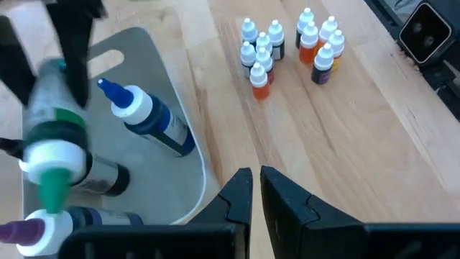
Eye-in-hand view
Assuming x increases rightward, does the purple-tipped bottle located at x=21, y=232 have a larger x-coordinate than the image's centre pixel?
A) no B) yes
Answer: A
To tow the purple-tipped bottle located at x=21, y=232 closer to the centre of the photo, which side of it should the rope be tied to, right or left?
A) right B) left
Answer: A
